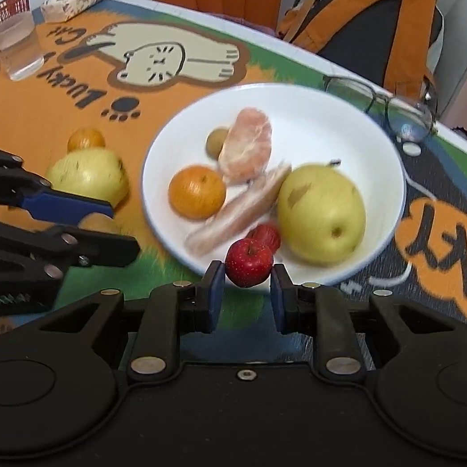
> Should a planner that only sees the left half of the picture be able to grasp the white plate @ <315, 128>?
no
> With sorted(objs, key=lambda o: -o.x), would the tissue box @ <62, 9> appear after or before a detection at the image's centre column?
after
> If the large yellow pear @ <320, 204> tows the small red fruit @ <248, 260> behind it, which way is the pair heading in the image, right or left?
right
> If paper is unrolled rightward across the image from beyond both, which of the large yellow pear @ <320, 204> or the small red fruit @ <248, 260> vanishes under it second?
the large yellow pear
